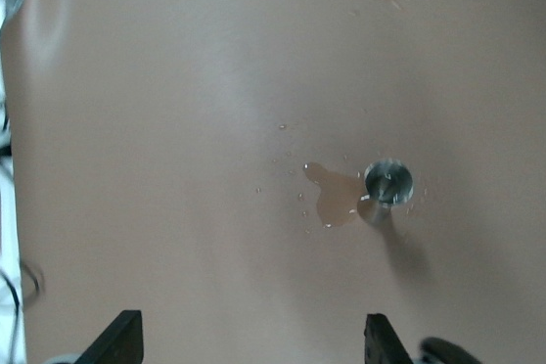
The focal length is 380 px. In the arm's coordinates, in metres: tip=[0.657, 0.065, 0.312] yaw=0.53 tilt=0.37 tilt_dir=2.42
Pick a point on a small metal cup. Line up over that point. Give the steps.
Small metal cup: pixel (388, 182)
Going straight down, the gripper lands at: (303, 305)
Error right in the picture ≈ 0.101 m
Error up in the picture ≈ 0.124 m
Picture right, in the arm's axes = (cos(yaw), sin(yaw)) = (cos(0.53), sin(0.53)) = (0.863, 0.506)
Picture up, in the arm's axes = (-sin(yaw), cos(yaw)) = (-0.506, 0.863)
Move = error right × picture right + error up × picture up = 0.101 × (0.863, 0.506) + 0.124 × (-0.506, 0.863) = (0.024, 0.158) m
Goal = tip + move = (0.657, 0.065) + (0.024, 0.158) = (0.681, 0.223) m
Distance to move = √(0.024² + 0.158²) = 0.160 m
Lined up to begin with (within 0.02 m)? 0.160 ≥ 0.02, so no
